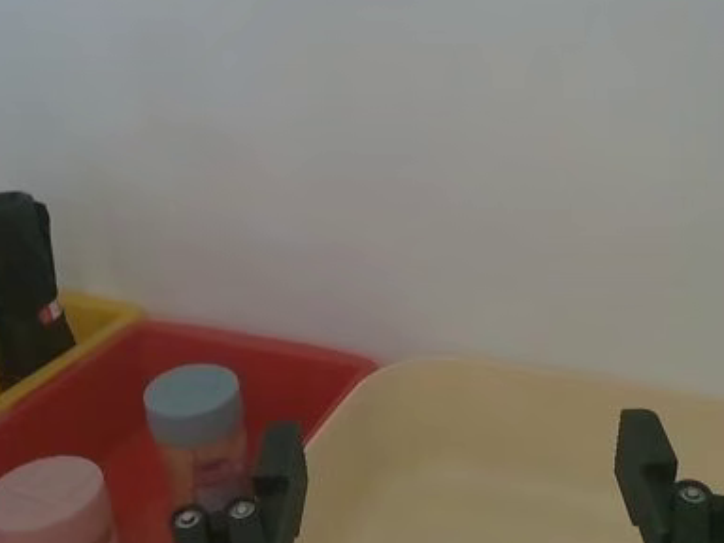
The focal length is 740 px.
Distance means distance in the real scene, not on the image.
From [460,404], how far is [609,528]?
10.8 cm

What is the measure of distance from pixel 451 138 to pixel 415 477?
200 millimetres

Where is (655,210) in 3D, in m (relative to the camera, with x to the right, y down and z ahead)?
(0.146, -0.031, 0.358)

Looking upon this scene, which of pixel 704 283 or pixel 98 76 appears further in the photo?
pixel 98 76

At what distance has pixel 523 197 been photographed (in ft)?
1.273

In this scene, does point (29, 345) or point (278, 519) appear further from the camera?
point (29, 345)

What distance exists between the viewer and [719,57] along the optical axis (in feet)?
1.053

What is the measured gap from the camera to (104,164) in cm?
50.4

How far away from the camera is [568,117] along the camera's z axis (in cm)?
36.2

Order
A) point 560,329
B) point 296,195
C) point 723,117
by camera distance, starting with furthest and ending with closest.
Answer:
point 296,195, point 560,329, point 723,117

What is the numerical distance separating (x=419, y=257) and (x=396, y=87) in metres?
0.097

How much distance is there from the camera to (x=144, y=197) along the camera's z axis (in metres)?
0.500

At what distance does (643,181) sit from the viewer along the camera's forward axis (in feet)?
1.167

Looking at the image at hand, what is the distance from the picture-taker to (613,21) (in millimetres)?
337

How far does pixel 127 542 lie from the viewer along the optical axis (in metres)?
0.410

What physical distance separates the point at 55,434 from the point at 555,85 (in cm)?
33.9

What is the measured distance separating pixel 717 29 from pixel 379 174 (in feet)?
0.616

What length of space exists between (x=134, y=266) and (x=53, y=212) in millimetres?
72

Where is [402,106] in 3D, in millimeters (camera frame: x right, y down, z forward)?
(22, -88, 400)

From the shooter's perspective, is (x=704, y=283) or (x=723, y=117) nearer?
(x=723, y=117)

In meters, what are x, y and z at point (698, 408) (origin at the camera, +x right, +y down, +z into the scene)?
(0.179, 0.073, 0.377)

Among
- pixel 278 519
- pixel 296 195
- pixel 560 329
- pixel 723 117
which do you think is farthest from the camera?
pixel 296 195

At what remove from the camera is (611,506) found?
404 millimetres
